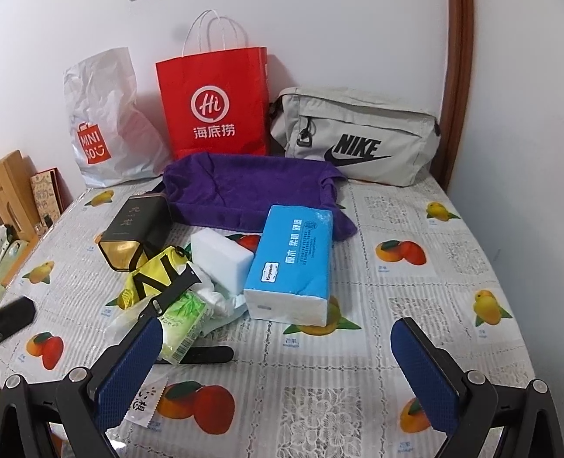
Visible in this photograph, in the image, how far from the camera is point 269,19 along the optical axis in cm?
49.6

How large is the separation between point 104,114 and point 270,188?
0.40 metres

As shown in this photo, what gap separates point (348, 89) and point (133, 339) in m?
0.60

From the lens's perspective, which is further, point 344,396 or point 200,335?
point 200,335

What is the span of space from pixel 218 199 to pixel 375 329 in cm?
34.6

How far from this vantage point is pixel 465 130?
1.846 ft

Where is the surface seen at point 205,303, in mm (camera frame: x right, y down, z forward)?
(-81, 78, 269)

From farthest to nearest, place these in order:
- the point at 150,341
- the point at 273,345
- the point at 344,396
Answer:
1. the point at 273,345
2. the point at 344,396
3. the point at 150,341

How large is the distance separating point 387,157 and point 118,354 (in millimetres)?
550

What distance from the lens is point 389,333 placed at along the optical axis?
0.897ft

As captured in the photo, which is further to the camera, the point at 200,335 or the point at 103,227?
the point at 103,227

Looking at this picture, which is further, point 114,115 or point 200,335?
point 114,115

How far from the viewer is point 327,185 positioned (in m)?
0.47

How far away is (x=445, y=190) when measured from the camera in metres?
0.69

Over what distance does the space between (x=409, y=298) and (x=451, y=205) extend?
0.30m

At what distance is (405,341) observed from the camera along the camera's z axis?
91 mm

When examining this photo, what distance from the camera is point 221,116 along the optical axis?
53.6 centimetres

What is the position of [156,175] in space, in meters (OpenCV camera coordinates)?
(-0.297, -0.131, 0.584)

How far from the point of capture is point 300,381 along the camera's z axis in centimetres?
23.7

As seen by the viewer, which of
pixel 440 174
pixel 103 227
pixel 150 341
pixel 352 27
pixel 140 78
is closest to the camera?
pixel 150 341

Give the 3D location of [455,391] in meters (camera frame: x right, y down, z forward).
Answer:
(0.051, 0.046, 0.055)

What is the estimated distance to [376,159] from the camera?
51.4 cm

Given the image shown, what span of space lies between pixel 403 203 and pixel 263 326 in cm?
36.1
